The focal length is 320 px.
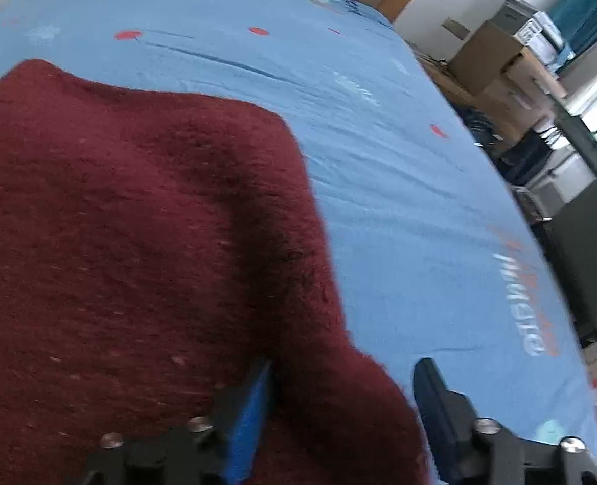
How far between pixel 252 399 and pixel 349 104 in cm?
42.9

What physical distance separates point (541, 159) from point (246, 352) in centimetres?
179.8

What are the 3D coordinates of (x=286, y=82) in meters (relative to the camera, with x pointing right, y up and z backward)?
(-0.022, 0.218, -0.391)

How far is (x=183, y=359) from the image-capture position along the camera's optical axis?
4.75 inches

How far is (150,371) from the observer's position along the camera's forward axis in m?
0.112

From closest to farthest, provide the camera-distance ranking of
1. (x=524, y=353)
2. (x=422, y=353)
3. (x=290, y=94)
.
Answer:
1. (x=422, y=353)
2. (x=524, y=353)
3. (x=290, y=94)

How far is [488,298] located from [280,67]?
16.30 inches

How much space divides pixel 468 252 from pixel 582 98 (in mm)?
1920

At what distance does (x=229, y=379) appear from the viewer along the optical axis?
12.3 centimetres

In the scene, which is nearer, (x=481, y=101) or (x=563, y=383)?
(x=563, y=383)

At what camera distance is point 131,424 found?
97mm

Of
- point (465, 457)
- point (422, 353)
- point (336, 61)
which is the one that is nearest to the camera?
point (465, 457)

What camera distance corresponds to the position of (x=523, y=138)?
1.289 m

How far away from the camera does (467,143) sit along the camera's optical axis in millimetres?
585

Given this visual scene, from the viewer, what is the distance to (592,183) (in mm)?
634

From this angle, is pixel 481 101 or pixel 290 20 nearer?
pixel 290 20

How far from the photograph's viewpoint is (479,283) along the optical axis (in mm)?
303

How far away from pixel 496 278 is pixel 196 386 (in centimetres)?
34.6

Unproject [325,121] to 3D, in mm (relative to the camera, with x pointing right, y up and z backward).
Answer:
(29, 147, -361)

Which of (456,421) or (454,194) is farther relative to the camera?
(454,194)

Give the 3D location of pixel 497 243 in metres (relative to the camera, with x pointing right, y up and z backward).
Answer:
(0.272, 0.006, -0.375)

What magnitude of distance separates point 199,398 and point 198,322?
0.108ft

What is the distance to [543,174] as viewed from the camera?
4.577ft
